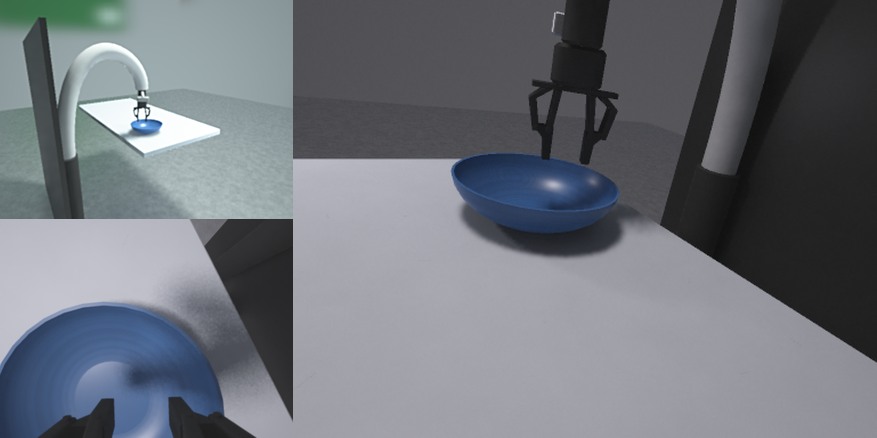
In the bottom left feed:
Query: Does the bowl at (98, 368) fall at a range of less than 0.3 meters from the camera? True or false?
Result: True
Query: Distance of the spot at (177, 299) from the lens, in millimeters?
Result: 203 millimeters
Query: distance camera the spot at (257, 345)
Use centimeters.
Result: 91.3 centimeters
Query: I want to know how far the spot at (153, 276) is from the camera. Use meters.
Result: 0.201 meters
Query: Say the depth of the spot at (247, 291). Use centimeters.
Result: 77.9 centimeters
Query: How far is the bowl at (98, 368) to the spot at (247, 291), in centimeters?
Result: 76.1 centimeters
